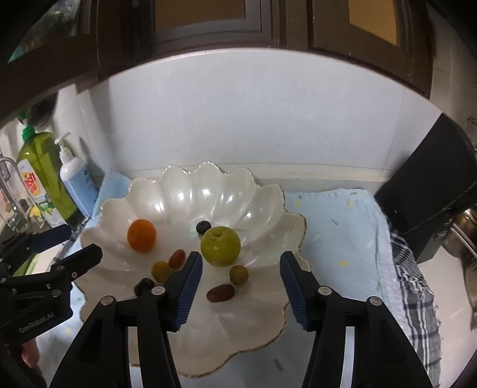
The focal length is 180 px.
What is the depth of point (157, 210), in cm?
27.8
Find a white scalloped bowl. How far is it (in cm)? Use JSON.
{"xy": [191, 185], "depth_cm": 28.8}
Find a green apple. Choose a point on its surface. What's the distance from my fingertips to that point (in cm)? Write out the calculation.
Where the fingertips would meet: pixel (242, 256), depth ≈ 12.9 cm
Green apple: pixel (220, 246), depth ≈ 19.9 cm
Forward = object depth − fingertip depth = 19.9 − 12.9 = 7.0 cm
Right of the fingertips ≈ -2.4 cm
Down from the fingertips ≈ 0.9 cm
Straight-line distance = √(forward² + right² + down²) = √(7.0² + (-2.4)² + 0.9²) = 7.5 cm
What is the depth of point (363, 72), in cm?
17.8
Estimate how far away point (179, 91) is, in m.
0.216
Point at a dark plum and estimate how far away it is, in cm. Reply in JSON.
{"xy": [144, 286], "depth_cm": 17.7}
